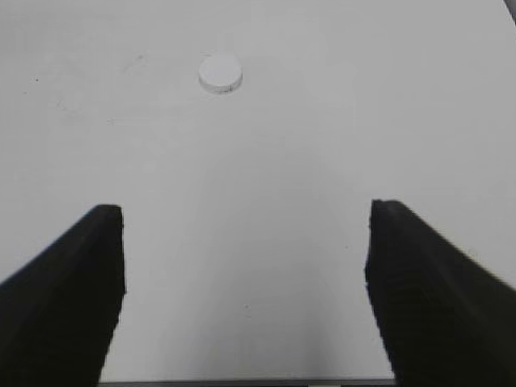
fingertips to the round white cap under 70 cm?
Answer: yes
